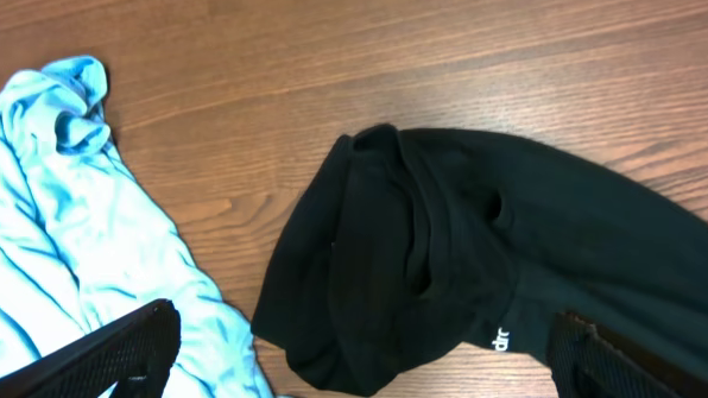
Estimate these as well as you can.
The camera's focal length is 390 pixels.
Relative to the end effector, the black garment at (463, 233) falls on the right.
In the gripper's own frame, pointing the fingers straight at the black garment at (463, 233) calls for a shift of 8 centimeters to the right and 9 centimeters down.
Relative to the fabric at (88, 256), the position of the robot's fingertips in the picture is lower.
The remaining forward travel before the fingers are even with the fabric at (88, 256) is 23 centimeters.
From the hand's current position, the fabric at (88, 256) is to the left.
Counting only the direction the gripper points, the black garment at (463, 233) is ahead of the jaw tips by 18 centimeters.
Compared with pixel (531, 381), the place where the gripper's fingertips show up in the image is higher.
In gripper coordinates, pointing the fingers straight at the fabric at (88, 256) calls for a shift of 27 centimeters to the left and 15 centimeters down.
